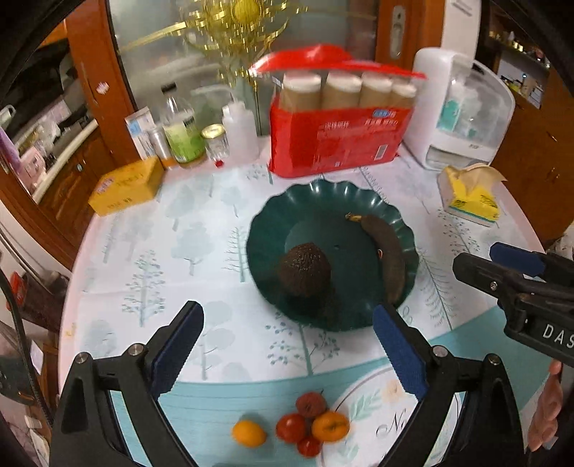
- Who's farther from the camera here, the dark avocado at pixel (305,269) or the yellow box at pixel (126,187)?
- the yellow box
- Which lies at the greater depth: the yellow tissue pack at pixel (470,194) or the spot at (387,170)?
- the spot at (387,170)
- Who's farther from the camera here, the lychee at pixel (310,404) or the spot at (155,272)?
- the spot at (155,272)
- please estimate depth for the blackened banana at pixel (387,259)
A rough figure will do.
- 259mm
